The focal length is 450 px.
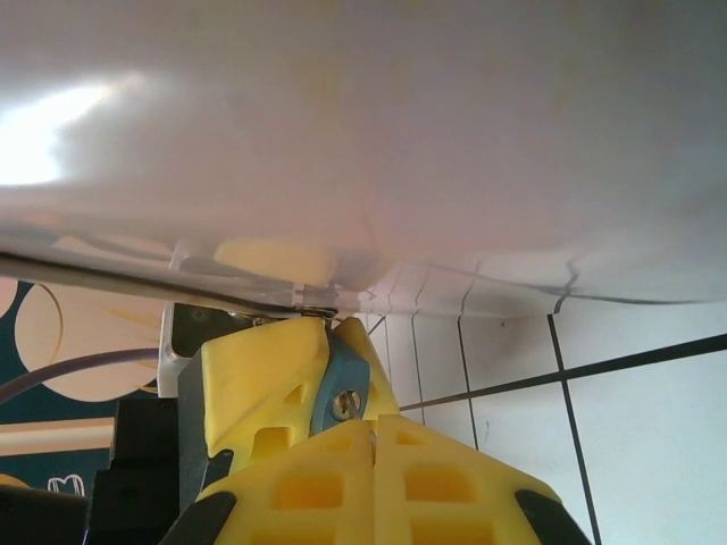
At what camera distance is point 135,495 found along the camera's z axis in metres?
0.14

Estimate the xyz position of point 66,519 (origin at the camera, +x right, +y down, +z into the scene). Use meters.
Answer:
(-0.123, 0.100, 0.184)

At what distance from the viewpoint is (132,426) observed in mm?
153

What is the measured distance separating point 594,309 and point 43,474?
0.77m

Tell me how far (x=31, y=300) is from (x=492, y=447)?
760 millimetres

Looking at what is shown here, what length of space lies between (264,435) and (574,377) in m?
0.13

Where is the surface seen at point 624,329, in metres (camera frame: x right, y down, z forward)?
(0.089, 0.018, 0.151)

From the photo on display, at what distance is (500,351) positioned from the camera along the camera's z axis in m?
0.24

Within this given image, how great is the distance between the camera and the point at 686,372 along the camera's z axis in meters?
0.13

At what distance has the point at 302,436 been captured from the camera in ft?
0.38

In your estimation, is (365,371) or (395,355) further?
(395,355)

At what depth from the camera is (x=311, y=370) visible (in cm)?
10.9

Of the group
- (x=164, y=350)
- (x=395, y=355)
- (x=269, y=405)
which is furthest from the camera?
(x=395, y=355)

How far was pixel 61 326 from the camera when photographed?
70.4cm

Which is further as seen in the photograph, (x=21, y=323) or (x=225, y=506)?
(x=21, y=323)

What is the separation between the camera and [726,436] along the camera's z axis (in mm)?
117

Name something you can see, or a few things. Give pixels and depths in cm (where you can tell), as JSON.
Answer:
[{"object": "pink tin box", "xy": [364, 136]}, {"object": "small blue-grey padlock", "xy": [339, 380], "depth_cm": 11.1}, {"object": "key", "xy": [353, 412]}]

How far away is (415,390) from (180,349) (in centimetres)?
25.0
